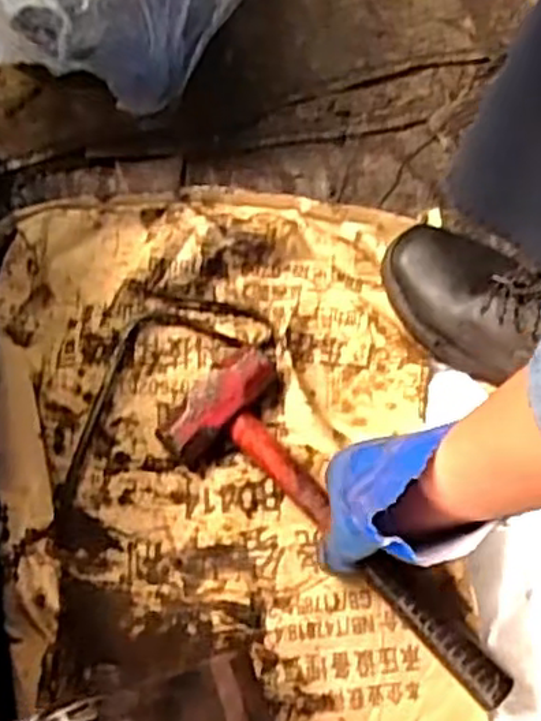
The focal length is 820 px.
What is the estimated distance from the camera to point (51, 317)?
72.1cm

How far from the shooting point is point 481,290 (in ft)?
2.27

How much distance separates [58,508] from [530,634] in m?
0.39

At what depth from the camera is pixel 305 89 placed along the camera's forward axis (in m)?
0.82

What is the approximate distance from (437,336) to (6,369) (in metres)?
0.37

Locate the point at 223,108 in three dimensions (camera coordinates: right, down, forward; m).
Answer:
(-0.047, -0.250, 0.807)

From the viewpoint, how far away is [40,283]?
71.7 cm

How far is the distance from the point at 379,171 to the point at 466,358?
0.692 feet

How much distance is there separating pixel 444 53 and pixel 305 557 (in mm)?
524

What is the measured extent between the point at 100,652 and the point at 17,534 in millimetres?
111

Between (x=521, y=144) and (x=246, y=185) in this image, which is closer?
(x=521, y=144)

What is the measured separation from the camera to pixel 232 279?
744 mm

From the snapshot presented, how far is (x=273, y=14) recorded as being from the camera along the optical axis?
0.86 m

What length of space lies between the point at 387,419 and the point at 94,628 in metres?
0.29

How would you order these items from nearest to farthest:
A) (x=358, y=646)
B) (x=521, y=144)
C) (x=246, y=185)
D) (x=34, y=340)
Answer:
(x=521, y=144)
(x=358, y=646)
(x=34, y=340)
(x=246, y=185)

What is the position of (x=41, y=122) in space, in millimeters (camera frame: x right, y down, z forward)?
(-221, -230, 784)

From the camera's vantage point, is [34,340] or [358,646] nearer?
[358,646]

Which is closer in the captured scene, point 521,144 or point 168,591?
point 521,144

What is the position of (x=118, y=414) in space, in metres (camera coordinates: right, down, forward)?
(-0.130, 0.045, 0.703)

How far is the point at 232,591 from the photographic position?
25.44 inches

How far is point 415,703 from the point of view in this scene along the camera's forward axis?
25.09 inches

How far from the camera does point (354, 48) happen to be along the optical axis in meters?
0.84

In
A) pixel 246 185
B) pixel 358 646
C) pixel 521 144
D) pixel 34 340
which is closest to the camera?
pixel 521 144
